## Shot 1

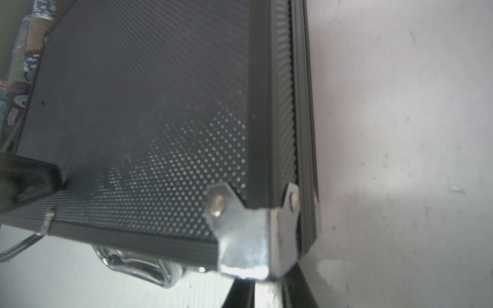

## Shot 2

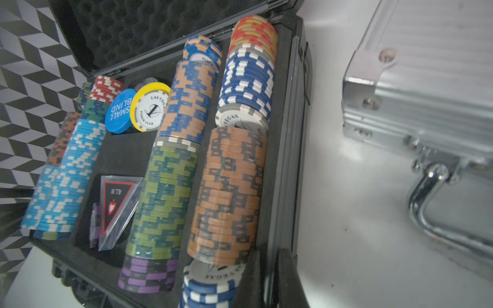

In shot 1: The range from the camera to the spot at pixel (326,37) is 4 inches.
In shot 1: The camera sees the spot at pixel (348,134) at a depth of 4 inches.
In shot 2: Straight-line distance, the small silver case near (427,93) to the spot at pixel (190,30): 8 inches.
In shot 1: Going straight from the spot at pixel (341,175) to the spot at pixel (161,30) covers 5 inches.
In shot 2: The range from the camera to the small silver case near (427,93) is 3 inches.
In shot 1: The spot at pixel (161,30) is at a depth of 3 inches.
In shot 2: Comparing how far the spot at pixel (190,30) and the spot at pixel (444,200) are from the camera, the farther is the spot at pixel (190,30).
